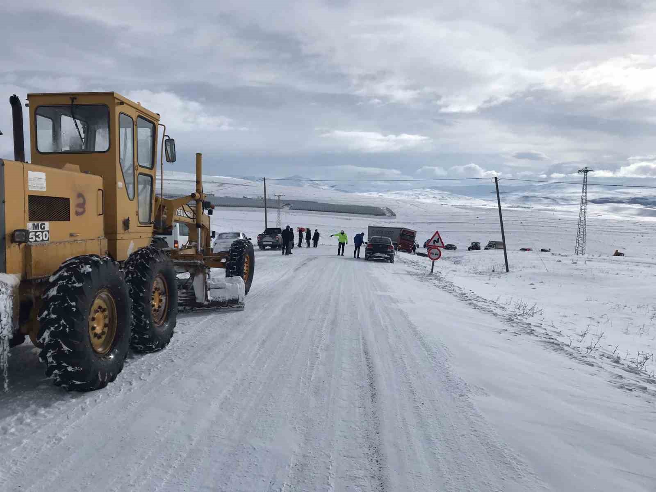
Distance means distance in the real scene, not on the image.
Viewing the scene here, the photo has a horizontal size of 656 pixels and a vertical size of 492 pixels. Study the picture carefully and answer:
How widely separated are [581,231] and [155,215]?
83479 millimetres

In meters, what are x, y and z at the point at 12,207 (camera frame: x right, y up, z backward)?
(-2.92, 0.36, -4.38)

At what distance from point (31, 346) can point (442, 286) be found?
38.4 feet

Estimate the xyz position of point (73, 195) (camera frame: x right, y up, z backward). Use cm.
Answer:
(-280, 56, -522)

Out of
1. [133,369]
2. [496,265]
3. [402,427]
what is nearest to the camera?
[402,427]

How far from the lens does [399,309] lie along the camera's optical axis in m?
10.1

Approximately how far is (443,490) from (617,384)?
3.77 metres

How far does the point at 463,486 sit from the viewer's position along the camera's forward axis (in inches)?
131

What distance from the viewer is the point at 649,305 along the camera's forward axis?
13.0 meters

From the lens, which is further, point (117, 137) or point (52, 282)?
point (117, 137)

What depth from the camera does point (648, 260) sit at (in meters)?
33.2

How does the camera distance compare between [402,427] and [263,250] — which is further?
[263,250]

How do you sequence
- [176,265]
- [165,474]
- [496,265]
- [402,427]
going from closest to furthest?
[165,474] → [402,427] → [176,265] → [496,265]

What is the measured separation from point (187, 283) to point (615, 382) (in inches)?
277

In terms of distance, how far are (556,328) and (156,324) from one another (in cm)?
749

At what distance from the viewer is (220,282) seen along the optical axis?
30.1 feet

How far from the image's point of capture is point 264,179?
57.6 metres

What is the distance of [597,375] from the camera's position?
6184 millimetres

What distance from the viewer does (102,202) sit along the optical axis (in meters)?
5.88

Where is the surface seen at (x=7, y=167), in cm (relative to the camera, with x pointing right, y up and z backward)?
(-291, 71, -430)

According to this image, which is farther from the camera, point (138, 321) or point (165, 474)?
point (138, 321)

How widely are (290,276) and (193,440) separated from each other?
38.2 ft

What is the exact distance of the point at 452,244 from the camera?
56.7 meters
